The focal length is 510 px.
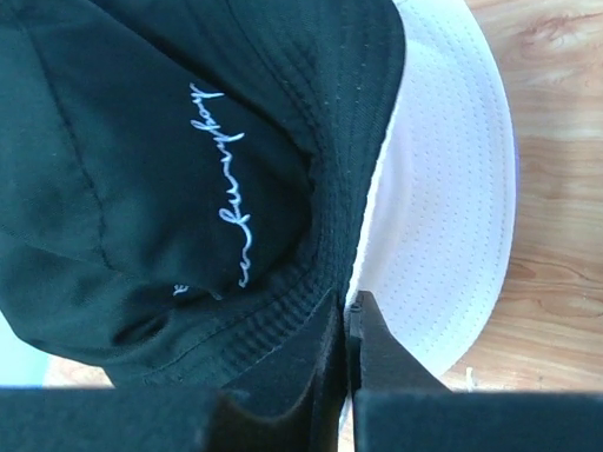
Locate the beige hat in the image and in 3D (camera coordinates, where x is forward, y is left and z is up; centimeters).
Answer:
(443,157), at (24.1, -7.0, 3.4)

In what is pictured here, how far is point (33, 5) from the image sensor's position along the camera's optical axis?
0.577 feet

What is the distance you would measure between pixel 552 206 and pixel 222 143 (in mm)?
233

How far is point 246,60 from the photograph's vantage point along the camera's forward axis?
0.644 feet

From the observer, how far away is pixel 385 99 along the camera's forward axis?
0.512 feet

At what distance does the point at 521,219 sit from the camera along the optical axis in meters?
0.332

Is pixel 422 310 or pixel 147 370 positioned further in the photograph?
pixel 422 310

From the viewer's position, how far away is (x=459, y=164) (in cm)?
24.0

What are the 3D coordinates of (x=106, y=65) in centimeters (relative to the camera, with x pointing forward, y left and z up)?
(17.9, 6.3, 5.3)

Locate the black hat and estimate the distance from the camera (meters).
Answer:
[113, 133], 0.174 meters

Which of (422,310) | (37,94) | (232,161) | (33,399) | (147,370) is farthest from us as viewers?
(422,310)

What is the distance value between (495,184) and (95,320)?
182 millimetres

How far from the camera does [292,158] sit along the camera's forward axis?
0.201 metres

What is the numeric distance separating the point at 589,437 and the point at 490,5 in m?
0.422

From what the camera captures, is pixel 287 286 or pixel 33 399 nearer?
pixel 33 399

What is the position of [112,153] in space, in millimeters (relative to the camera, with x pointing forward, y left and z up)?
(174, 60, 23)

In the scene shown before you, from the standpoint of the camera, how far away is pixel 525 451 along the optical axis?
30 millimetres

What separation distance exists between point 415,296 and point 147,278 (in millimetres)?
123

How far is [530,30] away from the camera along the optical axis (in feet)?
1.164
